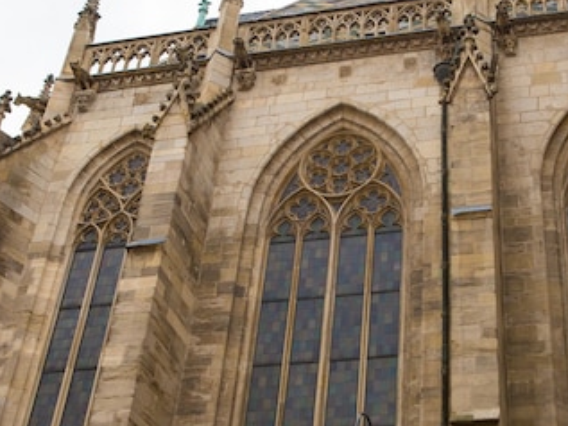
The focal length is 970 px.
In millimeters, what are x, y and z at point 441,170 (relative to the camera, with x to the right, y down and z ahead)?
(2272, -610, 13842)

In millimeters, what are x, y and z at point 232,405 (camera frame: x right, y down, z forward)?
(-674, 2514, 12681)

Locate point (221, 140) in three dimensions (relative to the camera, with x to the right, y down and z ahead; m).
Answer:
(-0.99, -1.15, 15.63)

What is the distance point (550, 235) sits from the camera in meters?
12.9

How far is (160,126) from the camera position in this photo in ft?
47.6

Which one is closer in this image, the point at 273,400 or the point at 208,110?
the point at 273,400

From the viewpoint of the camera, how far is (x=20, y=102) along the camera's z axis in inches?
688

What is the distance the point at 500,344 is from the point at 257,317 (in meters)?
3.85

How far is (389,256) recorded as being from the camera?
13712 millimetres

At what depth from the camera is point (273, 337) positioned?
1338 centimetres

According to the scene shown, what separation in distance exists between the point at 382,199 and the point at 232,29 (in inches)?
191

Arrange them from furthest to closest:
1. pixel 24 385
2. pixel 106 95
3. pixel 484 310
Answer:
pixel 106 95 → pixel 24 385 → pixel 484 310

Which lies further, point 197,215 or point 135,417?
point 197,215

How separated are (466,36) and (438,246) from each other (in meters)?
3.40

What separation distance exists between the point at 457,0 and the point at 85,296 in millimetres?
7928

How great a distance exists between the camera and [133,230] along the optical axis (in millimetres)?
14464

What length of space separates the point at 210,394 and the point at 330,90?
5.62m

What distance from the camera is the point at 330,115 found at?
15571 mm

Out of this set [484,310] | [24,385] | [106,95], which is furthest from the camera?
[106,95]

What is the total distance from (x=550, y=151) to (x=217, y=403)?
5938 millimetres

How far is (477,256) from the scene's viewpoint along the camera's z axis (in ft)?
37.8

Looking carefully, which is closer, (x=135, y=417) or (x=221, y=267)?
(x=135, y=417)

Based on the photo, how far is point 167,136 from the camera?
14385 mm
